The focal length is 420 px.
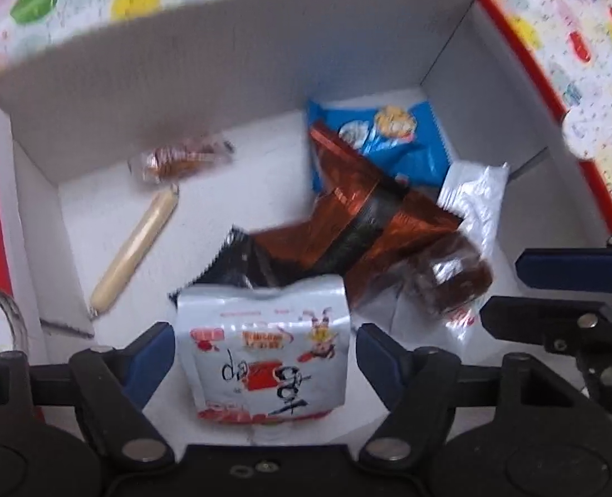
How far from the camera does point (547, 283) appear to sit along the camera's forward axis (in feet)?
0.52

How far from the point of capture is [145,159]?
0.23 meters

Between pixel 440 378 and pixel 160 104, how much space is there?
19.3 centimetres

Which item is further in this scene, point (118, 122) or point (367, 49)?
point (367, 49)

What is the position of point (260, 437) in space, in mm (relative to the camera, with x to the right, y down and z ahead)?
(-24, 107, 216)

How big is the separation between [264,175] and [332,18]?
0.346 feet

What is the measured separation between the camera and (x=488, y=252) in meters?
0.21

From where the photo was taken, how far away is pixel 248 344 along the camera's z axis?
157 millimetres

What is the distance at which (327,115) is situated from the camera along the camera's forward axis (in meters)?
0.26

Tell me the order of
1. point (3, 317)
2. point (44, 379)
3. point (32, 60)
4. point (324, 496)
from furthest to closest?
point (3, 317), point (32, 60), point (44, 379), point (324, 496)

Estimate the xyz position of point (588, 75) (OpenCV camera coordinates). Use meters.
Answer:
(0.329, -0.191, 0.364)

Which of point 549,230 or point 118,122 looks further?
point 549,230

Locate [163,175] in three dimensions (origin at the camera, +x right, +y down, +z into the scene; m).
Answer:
(-0.085, -0.044, 0.236)

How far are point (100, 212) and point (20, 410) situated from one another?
0.19m

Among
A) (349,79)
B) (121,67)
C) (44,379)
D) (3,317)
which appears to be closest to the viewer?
(44,379)

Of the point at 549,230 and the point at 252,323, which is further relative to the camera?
the point at 549,230

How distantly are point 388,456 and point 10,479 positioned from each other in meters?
0.06

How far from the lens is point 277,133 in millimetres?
264

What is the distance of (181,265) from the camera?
232 millimetres

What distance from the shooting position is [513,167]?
23.8 cm

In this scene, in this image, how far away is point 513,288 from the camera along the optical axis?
270 mm

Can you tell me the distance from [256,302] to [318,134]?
93 millimetres

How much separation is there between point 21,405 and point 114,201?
7.40 inches
